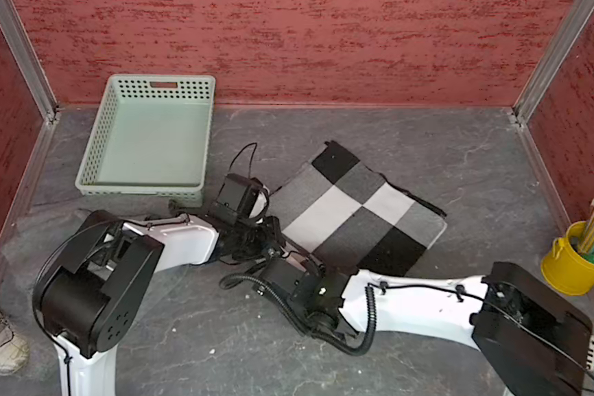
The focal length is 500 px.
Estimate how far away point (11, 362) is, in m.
0.820
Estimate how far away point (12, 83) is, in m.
1.113
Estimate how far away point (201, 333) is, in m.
0.882
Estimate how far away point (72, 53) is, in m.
1.141
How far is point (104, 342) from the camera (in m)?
0.511
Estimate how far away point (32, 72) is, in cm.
116.2
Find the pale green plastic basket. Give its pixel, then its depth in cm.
(149, 135), 119.6 cm
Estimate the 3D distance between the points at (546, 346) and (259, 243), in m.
0.480
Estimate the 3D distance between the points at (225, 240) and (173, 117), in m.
0.552
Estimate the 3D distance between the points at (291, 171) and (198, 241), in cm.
46.3
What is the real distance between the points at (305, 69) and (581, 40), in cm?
59.3
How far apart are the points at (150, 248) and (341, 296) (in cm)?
24.9
